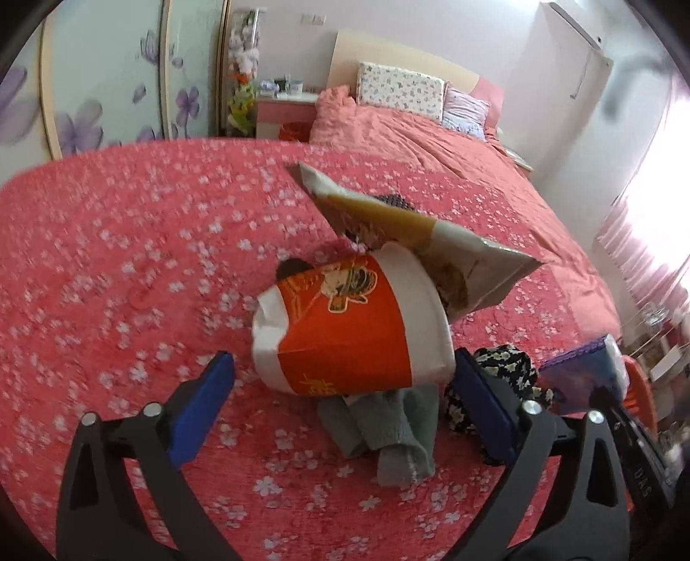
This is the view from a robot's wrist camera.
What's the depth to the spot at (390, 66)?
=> Around 1.46 m.
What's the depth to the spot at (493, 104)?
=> Around 1.64 m.
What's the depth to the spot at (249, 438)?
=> Around 0.12 m.
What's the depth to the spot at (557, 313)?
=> Around 0.23 m.
